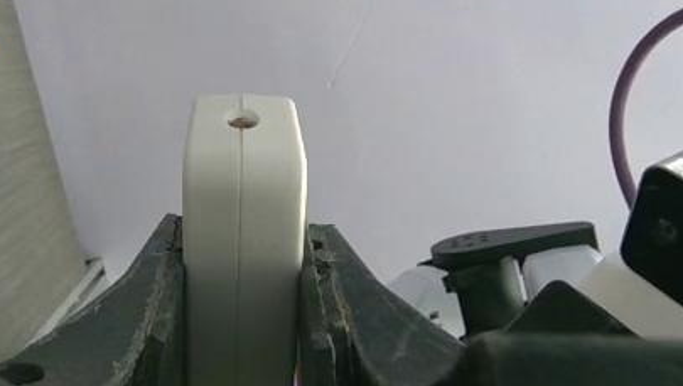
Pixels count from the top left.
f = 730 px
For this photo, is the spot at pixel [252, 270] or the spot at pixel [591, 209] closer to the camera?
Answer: The spot at pixel [252, 270].
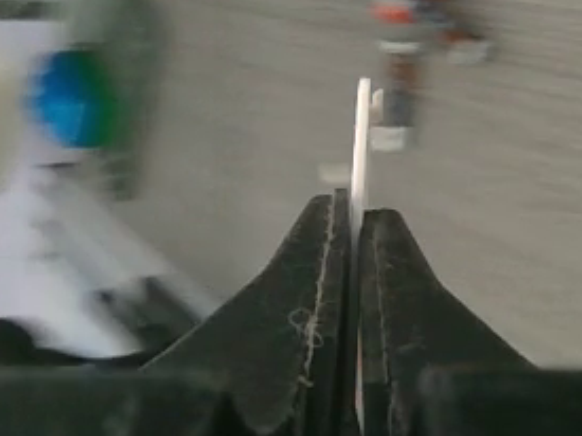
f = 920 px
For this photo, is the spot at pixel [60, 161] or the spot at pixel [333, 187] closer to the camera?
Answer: The spot at pixel [333, 187].
